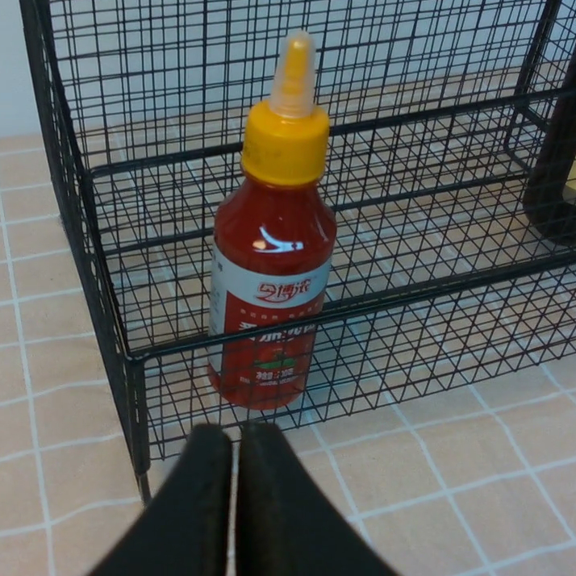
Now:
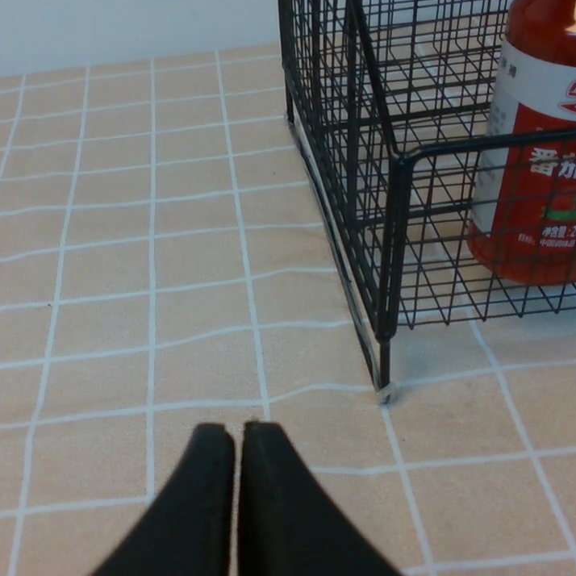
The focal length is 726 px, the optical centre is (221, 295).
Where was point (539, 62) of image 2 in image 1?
[237, 267]
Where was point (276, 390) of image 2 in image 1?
[57, 512]
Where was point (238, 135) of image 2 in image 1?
[15, 238]
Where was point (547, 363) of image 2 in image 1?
hidden
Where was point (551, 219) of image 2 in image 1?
[261, 368]
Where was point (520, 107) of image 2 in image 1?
[228, 294]
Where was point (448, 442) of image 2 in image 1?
hidden
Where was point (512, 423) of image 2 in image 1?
hidden
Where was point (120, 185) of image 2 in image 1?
out of view
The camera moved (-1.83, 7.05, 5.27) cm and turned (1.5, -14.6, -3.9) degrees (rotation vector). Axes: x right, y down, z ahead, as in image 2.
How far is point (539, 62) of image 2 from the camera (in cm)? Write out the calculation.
Match in image 1: (237, 267)
Lens distortion: small
Corrected for the turn = (237, 267) rotated by (-1.5, 14.6, 3.9) degrees = (428, 293)
Shift in y = 293 − 62 = 231 px
Pixels from centre = 293 − 295 = -2 px
Depth = (focal length × move down − pixels from centre × move ahead) / shift = (726 × 7.05 − (-2) × 5.27) / 231 = (5118.3 − (-10.54)) / 231 = 5128.84 / 231 = 22.2 cm
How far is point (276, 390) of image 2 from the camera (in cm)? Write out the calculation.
Match in image 1: (57, 512)
Lens distortion: small
Corrected for the turn = (57, 512) rotated by (-1.5, 14.6, 3.9) degrees = (229, 522)
Shift in y = 522 − 390 = 132 px
Pixels from centre = 522 − 295 = 227 px
Depth = (focal length × move down − pixels from centre × move ahead) / shift = (726 × 7.05 − 227 × 5.27) / 132 = (5118.3 − 1196.29) / 132 = 3922.01 / 132 = 29.7 cm
